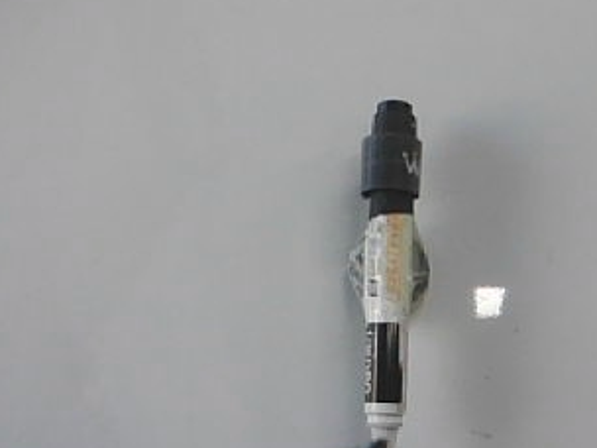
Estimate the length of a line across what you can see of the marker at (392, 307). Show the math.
Physical size ≈ 12.4 cm
Endpoints: (392, 101), (392, 447)
Size in the image = 447 - 101 = 346 px
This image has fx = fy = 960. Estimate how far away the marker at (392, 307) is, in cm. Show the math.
Distance = focal length × physical size / size in the image = 960 × 12.4 / 346 = 34.4 cm
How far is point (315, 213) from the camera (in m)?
0.366
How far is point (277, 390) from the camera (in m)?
0.362
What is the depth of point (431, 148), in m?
0.365
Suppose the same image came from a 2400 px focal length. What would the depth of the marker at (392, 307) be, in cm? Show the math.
Distance = focal length × physical size / size in the image = 2400 × 12.4 / 346 = 86.0 cm
